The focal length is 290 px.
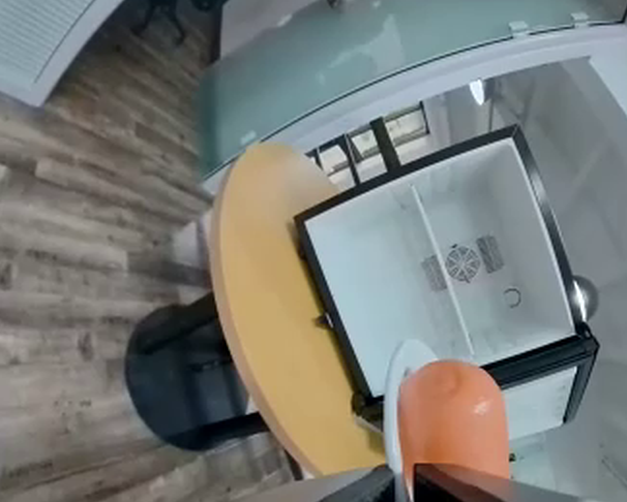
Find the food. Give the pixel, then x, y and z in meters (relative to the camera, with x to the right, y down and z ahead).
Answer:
[453,413], at (0.050, 0.060, 0.088)

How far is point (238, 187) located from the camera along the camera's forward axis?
1.753 ft

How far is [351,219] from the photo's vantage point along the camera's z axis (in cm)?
65.0

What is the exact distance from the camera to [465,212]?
0.65 metres

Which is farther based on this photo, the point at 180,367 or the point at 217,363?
the point at 217,363

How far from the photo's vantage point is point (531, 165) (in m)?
0.42

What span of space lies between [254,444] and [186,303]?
66.5 centimetres

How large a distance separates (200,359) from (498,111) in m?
4.79

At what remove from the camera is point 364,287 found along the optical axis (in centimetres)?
71.3

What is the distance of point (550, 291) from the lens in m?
0.43

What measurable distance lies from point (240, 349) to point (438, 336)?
50.4cm

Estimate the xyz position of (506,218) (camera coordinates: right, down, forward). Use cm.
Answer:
(43.4, -9.7, 59.0)

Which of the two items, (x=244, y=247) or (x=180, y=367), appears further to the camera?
(x=180, y=367)

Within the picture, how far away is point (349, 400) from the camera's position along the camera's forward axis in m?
0.53

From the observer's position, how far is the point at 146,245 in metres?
1.18

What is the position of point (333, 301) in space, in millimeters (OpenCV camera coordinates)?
(37, 96, 566)

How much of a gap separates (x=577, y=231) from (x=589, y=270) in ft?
1.74

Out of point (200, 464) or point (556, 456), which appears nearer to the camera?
point (200, 464)
